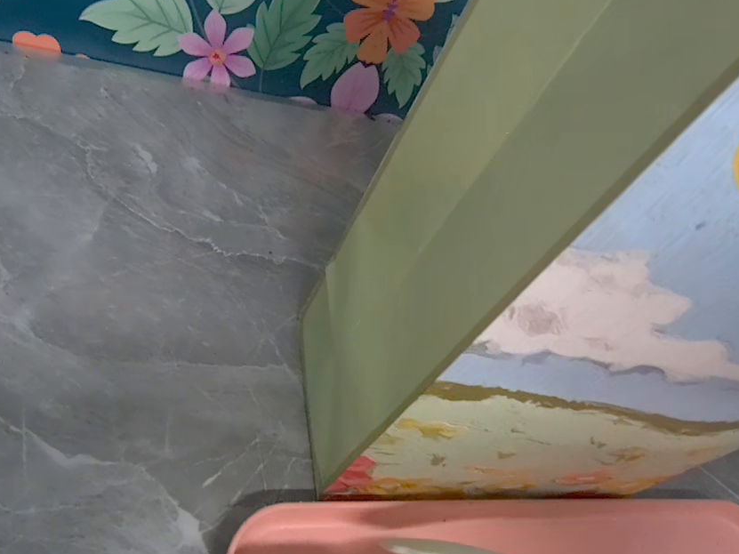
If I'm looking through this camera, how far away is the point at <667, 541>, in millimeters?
Maybe 393 millimeters.
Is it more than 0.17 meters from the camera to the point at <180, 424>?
Yes
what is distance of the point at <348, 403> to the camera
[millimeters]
About 289 millimeters from the camera.
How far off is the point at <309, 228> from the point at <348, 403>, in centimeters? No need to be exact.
Estimated: 16 centimeters.
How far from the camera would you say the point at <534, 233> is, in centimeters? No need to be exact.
Maybe 19 centimeters.
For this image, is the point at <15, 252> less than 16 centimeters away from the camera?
No
